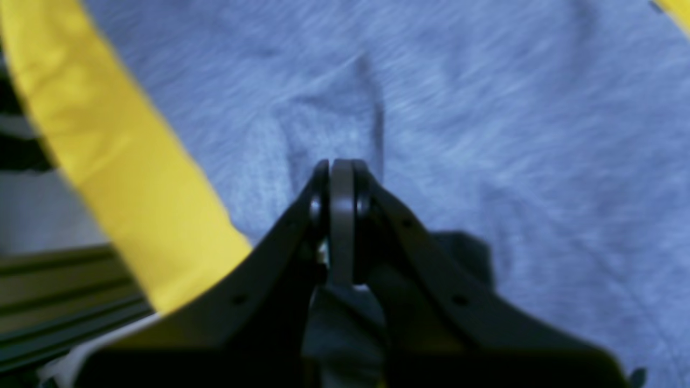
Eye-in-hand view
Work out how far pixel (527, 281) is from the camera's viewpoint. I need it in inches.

Pixel (527, 281) sits about 4.9 inches away.

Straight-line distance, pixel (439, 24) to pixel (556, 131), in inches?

Roughly 2.7 inches in a straight line.

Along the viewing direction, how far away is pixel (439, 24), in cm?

Depth: 13.6 centimeters.

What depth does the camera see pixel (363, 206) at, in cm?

That's 9.7 centimeters.

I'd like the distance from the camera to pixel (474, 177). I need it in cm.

13.1 centimeters.

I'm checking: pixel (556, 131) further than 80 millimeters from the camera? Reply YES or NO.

YES.

